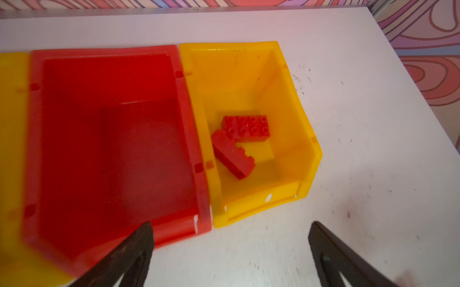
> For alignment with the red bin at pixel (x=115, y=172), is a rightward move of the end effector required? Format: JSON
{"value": false}
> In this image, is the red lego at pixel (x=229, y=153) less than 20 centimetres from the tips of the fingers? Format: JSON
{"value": true}
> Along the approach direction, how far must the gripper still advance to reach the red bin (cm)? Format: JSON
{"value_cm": 9}
